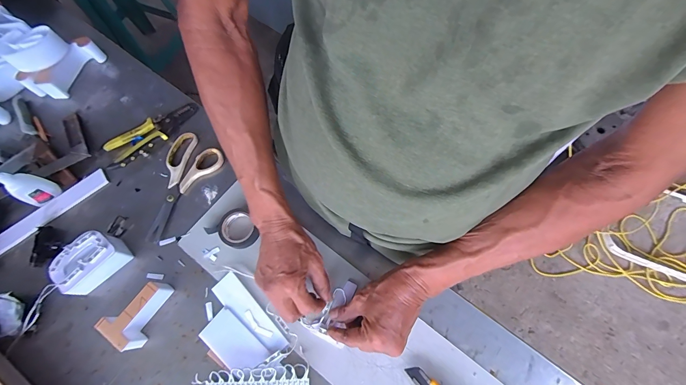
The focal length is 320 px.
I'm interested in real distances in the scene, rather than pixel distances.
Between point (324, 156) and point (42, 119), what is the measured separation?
620 mm

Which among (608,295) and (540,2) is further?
(608,295)

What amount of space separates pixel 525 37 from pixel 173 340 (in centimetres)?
52.2

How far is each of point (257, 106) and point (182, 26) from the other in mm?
105

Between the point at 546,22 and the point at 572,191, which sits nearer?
the point at 546,22

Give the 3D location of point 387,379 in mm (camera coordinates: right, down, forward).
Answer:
(58, 246, 413)

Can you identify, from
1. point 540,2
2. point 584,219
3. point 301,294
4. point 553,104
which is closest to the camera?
point 540,2

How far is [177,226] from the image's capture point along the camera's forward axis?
0.497m

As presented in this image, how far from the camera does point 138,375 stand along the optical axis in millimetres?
430

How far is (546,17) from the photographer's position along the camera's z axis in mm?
161

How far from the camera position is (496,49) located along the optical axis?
183mm

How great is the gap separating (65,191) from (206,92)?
365 mm

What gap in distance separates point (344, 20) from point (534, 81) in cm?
13.2

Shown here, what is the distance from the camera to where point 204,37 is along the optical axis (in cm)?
32.3

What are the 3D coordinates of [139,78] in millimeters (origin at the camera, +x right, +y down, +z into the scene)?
(-394, -221, 609)

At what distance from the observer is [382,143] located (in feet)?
0.873

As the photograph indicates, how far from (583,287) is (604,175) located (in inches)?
45.86

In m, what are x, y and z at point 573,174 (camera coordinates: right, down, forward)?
(0.227, -0.018, 0.311)

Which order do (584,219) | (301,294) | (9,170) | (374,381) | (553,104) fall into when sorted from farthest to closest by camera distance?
(9,170) → (374,381) → (301,294) → (584,219) → (553,104)

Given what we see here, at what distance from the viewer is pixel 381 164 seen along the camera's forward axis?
277 millimetres

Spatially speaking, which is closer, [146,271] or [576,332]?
[146,271]

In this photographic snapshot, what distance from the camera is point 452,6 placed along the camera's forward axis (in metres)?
0.181

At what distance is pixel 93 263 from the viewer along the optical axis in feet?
1.439
